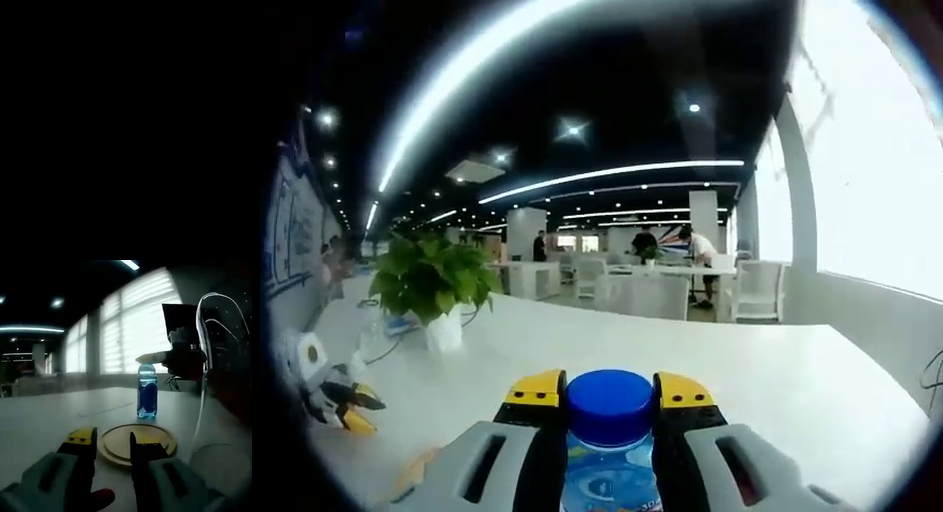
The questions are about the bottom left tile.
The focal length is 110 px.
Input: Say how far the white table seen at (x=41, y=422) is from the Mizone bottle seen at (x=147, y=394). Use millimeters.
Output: 362 millimeters
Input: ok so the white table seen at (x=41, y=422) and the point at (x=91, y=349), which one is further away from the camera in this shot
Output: the point at (x=91, y=349)
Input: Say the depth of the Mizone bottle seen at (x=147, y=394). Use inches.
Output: 13.4 inches
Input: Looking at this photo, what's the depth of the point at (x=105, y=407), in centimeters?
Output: 50.5 centimeters
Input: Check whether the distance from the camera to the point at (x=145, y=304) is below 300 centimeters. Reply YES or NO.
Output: YES
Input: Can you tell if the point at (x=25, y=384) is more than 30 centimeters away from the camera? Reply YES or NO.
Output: YES
